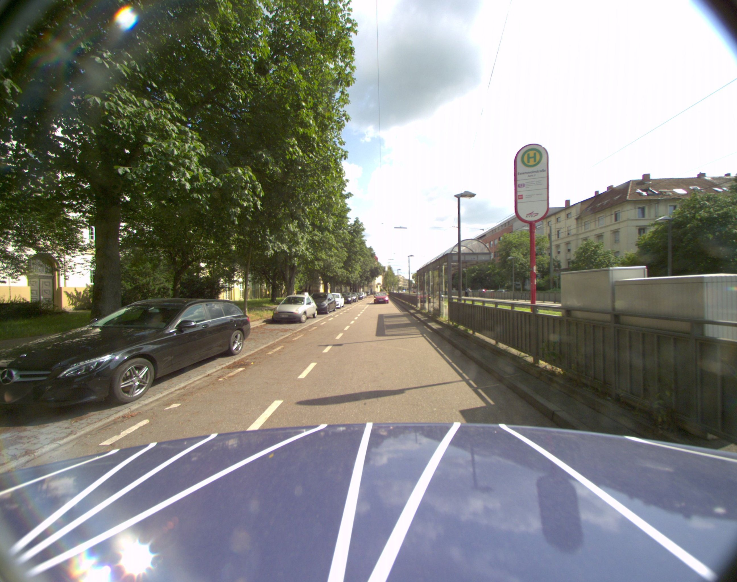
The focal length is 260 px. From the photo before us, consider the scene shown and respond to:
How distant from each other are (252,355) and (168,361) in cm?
287

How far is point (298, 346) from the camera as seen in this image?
27.3 feet

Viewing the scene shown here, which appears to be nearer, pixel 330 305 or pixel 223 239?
pixel 223 239

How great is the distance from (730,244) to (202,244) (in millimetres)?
38349

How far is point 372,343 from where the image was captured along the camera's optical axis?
27.3 feet

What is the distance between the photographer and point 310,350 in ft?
25.2

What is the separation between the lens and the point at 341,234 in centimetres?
2170

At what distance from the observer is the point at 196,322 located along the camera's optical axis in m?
5.61

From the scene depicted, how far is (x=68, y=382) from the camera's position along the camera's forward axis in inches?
130

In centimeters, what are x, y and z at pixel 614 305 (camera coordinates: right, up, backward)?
(261, -13, -277)

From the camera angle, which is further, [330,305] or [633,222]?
[633,222]

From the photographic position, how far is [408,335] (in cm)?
957

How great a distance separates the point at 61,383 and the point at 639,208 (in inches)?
2473

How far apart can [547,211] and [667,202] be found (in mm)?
58695

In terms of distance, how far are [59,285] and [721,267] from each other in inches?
2050

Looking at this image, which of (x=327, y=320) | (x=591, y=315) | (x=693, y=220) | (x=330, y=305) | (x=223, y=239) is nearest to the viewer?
(x=591, y=315)

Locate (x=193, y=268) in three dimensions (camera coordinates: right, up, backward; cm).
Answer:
(-1297, 188, -1904)

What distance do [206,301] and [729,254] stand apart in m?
48.6

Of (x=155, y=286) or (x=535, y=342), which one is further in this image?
(x=155, y=286)

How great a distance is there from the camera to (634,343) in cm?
254

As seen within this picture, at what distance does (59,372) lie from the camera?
3265 mm

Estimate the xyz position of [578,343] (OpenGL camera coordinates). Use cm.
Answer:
(259, -62, -321)

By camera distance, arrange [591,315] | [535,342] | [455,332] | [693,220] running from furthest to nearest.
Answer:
[693,220], [455,332], [535,342], [591,315]
